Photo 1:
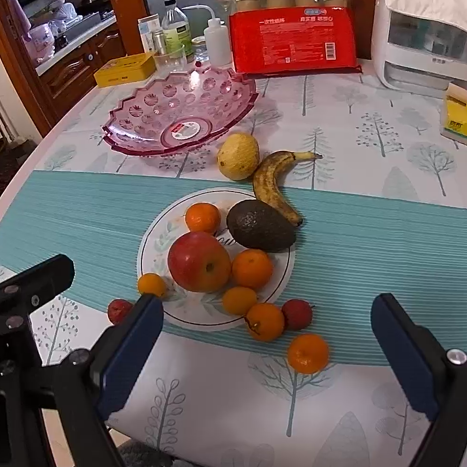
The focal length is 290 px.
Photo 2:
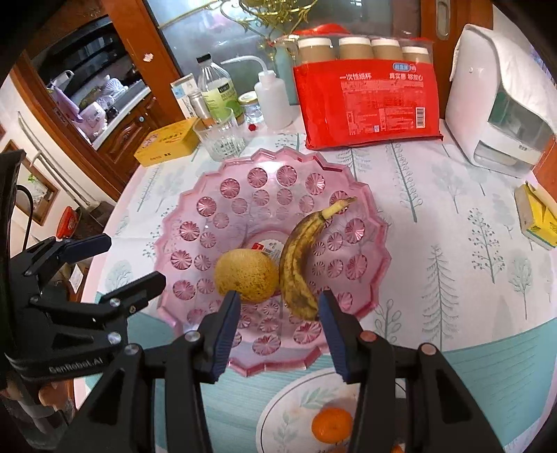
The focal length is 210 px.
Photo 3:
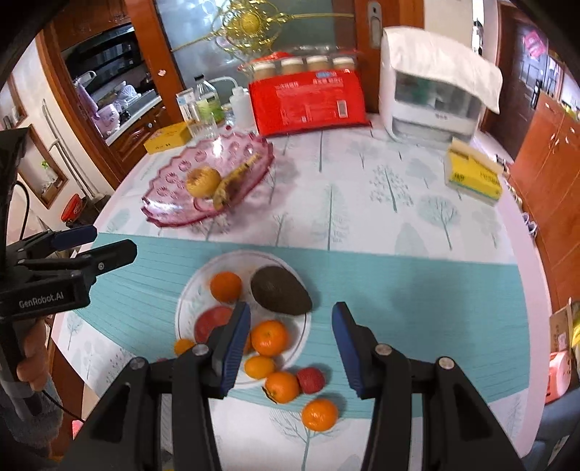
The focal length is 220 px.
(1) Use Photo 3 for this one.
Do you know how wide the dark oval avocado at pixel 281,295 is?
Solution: 2.1 inches
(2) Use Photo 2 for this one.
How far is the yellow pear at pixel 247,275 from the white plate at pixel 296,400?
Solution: 6.4 inches
